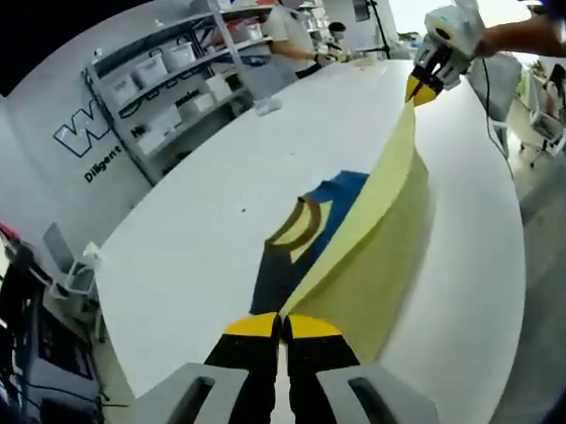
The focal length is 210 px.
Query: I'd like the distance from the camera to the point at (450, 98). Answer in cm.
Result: 59.6 centimeters
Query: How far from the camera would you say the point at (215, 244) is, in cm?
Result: 44.0 centimeters
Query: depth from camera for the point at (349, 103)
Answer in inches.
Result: 30.0 inches
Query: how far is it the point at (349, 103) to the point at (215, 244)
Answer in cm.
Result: 72.9 centimeters
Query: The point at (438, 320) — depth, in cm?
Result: 20.1 centimeters
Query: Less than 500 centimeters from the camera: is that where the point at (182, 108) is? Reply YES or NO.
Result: YES
